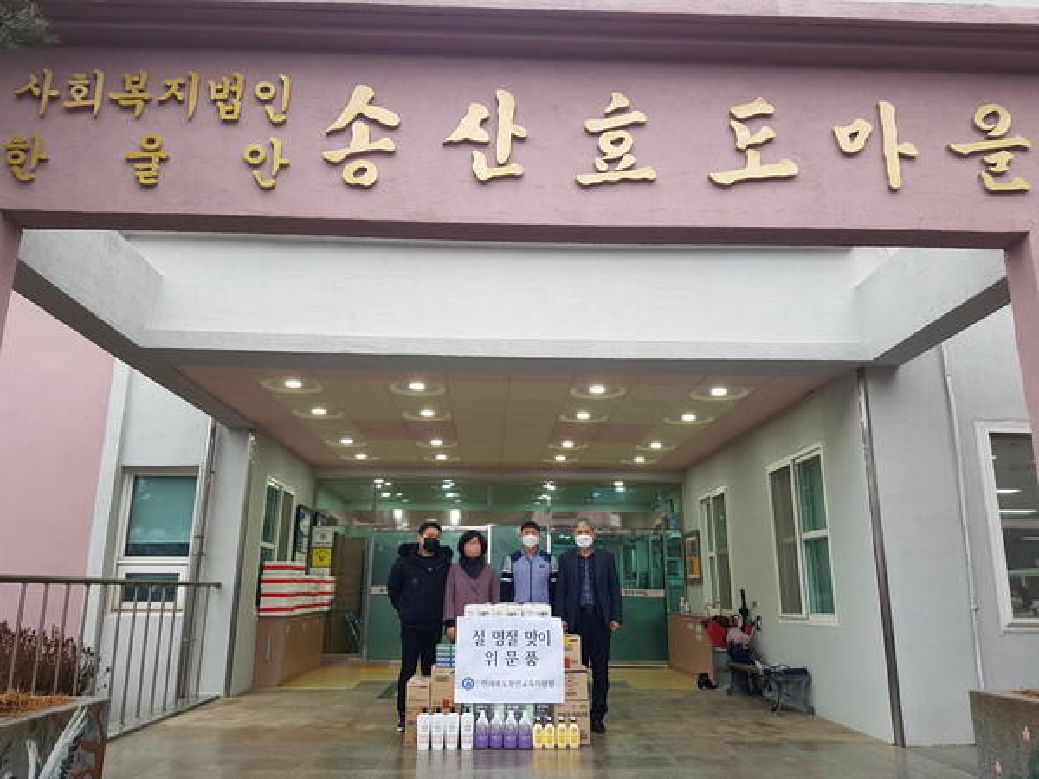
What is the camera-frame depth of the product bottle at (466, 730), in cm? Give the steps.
Edges: (467, 710), (467, 750)
True span across the line of sight ~ 29.2 cm
Apparent span = 750 - 710 = 40 px
Focal length ~ 780 px
Depth = focal length * true span / apparent span = 780 * 29.2 / 40 = 569.4 cm
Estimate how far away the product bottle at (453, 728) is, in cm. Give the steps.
Edges: (452, 706), (450, 750)
True span across the line of sight ~ 31.7 cm
Apparent span = sqrt((452 - 450)**2 + (750 - 706)**2) = 44 px
Depth = focal length * true span / apparent span = 780 * 31.7 / 44 = 562.0 cm
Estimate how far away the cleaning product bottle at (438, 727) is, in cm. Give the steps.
Edges: (438, 710), (437, 750)
True span across the line of sight ~ 29.0 cm
Apparent span = sqrt((438 - 437)**2 + (750 - 710)**2) = 40 px
Depth = focal length * true span / apparent span = 780 * 29.0 / 40 = 565.5 cm
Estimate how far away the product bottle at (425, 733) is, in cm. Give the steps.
Edges: (424, 710), (423, 750)
True span across the line of sight ~ 28.7 cm
Apparent span = sqrt((424 - 423)**2 + (750 - 710)**2) = 40 px
Depth = focal length * true span / apparent span = 780 * 28.7 / 40 = 559.6 cm
